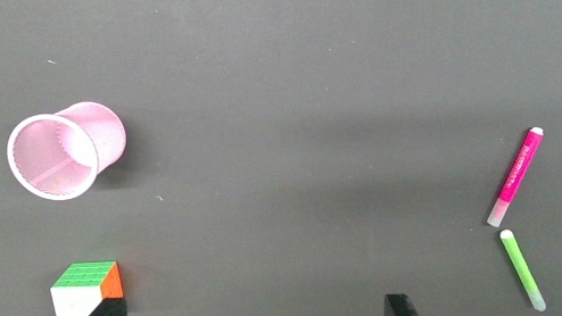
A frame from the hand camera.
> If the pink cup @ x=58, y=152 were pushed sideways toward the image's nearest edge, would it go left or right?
Left.
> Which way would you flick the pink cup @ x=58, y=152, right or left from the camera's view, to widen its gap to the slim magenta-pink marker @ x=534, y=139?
Left.
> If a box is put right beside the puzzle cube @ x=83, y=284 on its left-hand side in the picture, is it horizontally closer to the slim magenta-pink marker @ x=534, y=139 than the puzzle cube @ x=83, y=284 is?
No.
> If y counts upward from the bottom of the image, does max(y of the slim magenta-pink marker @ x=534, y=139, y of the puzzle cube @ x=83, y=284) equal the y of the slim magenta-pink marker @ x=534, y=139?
Yes.
